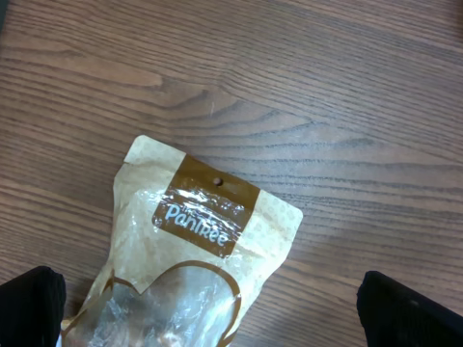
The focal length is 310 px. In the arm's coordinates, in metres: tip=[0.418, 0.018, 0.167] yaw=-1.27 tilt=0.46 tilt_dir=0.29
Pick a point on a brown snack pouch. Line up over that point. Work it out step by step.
Brown snack pouch: pixel (204, 230)
Where the gripper would land: (205, 218)
Gap right in the picture: about 0.000 m
Gap up in the picture: about -0.009 m
Picture right, in the arm's axes = (cos(yaw), sin(yaw)) = (cos(-1.27), sin(-1.27)) = (0.296, -0.955)
Picture up, in the arm's axes = (-sin(yaw), cos(yaw)) = (0.955, 0.296)
Move = gap right * picture right + gap up * picture up = 0.000 * (0.296, -0.955) + (-0.009) * (0.955, 0.296) = (-0.009, -0.003) m
New position = tip + move = (0.418, 0.018) + (-0.009, -0.003) = (0.409, 0.015) m
Distance to move = sqrt((-0.009)^2 + (-0.003)^2) = 0.009 m
Lined up already (within 0.02 m)? 0.009 < 0.02, so yes
